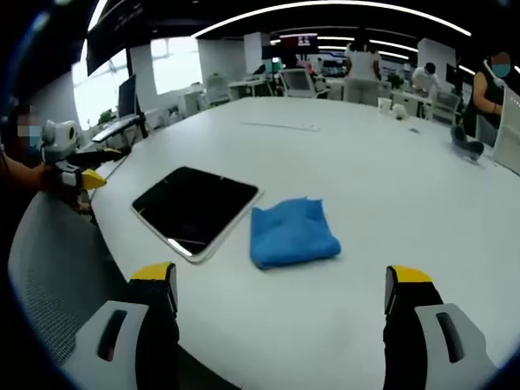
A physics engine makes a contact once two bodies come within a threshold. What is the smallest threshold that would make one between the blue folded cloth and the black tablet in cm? 2.5 cm
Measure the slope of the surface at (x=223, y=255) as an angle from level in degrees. 0°
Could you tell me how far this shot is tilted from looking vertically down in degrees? 52°
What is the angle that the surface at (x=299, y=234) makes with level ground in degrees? 5°
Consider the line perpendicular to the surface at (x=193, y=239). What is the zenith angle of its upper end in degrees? 1°
